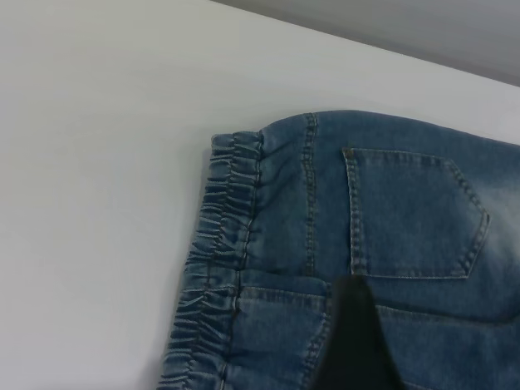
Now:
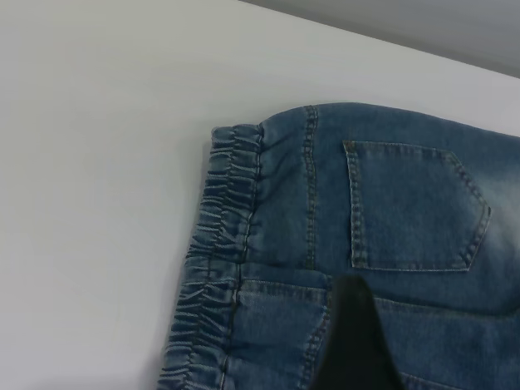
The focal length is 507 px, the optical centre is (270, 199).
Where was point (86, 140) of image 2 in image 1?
[87, 146]
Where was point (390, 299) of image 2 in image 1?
[389, 307]
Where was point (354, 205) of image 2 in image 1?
[353, 212]
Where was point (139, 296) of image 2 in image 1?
[139, 303]
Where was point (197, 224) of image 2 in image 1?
[197, 230]
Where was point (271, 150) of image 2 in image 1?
[270, 157]
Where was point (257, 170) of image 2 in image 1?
[256, 177]
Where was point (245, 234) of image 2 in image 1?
[244, 241]
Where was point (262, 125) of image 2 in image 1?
[261, 133]
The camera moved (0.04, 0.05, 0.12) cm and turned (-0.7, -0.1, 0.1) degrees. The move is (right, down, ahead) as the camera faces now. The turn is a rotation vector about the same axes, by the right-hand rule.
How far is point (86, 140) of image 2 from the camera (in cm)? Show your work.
Same point in image 1: (87, 146)
Lens distortion: small
Corrected for the turn = (87, 146) rotated by (0.7, 0.1, -0.1) degrees = (88, 140)
Parallax in x = 88 - 86 = 2 px, too small to triangulate
Estimated depth ≈ 40.4 cm
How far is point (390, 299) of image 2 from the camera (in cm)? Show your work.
Same point in image 1: (389, 307)
Lens distortion: small
Corrected for the turn = (389, 307) rotated by (0.7, 0.1, -0.1) degrees = (390, 300)
Parallax in y = 300 - 299 = 1 px, too small to triangulate
Estimated depth ≈ 41.4 cm
